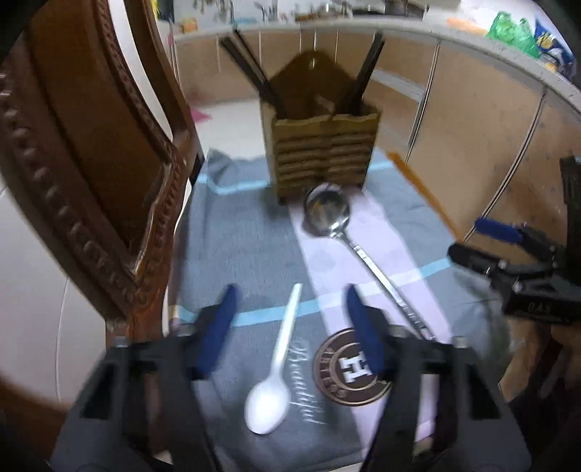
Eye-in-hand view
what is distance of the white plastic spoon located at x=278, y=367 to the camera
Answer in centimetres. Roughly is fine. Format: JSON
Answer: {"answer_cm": 18}
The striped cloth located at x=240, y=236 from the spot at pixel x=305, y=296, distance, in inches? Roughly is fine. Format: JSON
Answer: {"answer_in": 4}
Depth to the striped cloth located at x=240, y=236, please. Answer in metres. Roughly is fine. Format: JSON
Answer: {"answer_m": 0.28}
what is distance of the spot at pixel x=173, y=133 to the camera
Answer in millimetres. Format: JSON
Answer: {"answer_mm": 278}
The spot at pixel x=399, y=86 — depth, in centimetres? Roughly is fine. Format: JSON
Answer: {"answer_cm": 66}
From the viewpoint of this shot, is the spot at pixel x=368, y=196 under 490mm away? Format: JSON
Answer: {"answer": true}
